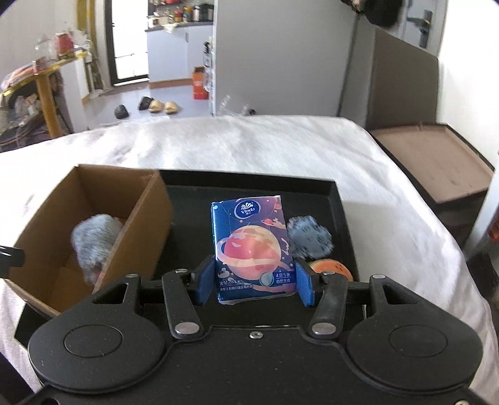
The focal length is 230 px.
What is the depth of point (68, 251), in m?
0.232
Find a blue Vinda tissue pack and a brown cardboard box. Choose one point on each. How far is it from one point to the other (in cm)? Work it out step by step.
Blue Vinda tissue pack: at (253, 267), depth ~ 11.7 cm
Brown cardboard box: at (66, 288), depth ~ 20.0 cm
Offset across the image ~ 24.1 cm
Depth offset = 20.0 - 11.7 = 8.3 cm
Distance = sqrt(offset across the image**2 + depth offset**2) = sqrt(24.1**2 + 8.3**2) = 25.5 cm
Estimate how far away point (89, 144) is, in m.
0.472
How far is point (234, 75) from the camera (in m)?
1.237
